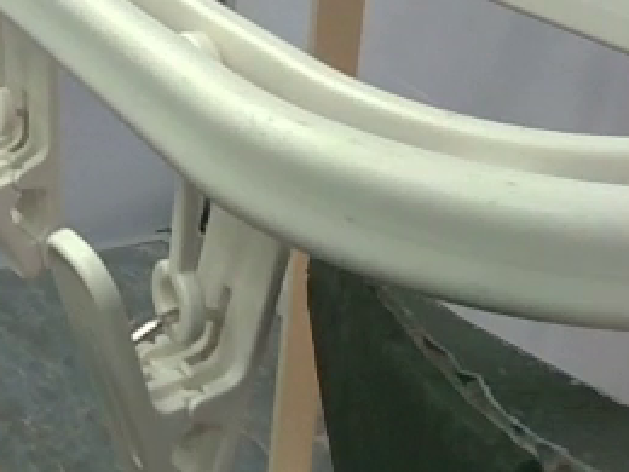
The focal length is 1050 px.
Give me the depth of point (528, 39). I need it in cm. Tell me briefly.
63.8 centimetres, roughly.

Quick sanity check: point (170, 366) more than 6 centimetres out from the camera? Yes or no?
Yes.

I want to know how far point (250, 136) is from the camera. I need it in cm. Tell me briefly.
That's 10.2 centimetres.

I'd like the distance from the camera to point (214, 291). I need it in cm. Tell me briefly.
Its depth is about 14.0 centimetres.

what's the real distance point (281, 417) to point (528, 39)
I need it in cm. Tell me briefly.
~26.6 centimetres

